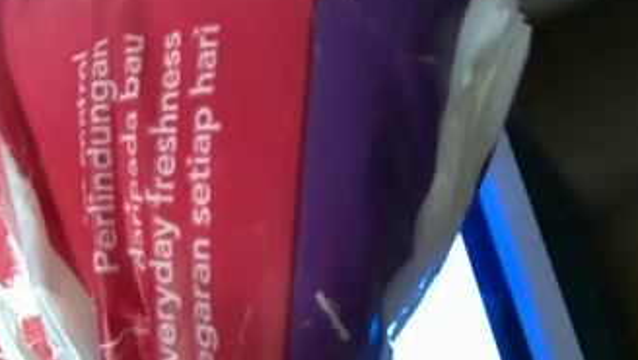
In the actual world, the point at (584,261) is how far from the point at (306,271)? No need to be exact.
16 cm.
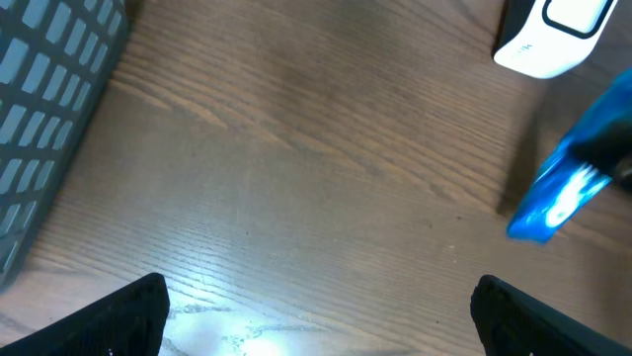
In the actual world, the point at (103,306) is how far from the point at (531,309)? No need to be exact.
10 cm.
